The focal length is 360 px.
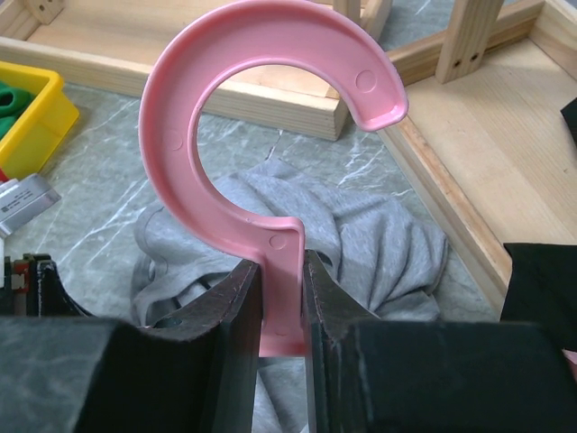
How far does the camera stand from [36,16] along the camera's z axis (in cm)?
57.3

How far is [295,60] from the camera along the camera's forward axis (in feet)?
0.323

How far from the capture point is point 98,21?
1.870 ft

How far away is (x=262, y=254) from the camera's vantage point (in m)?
0.122

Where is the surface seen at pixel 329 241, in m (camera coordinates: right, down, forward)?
(0.029, 0.022, 0.297)

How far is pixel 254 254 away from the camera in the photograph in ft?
0.397

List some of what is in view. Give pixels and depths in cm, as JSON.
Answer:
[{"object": "curved hook", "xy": [180, 90], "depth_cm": 9.8}]

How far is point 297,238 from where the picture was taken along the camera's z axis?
0.395 ft

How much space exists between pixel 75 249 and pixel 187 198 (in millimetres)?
362

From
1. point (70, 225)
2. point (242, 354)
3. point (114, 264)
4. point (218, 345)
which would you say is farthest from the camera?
point (70, 225)

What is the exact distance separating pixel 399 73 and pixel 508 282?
24.9cm

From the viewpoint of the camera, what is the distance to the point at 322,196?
1.116 feet

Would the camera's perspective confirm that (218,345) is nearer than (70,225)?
Yes

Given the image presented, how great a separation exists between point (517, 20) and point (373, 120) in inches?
16.33

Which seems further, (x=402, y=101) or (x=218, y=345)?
(x=402, y=101)

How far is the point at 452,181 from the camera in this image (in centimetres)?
30.9

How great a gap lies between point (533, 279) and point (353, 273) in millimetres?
137

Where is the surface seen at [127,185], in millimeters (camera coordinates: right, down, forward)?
(-202, -35, 425)
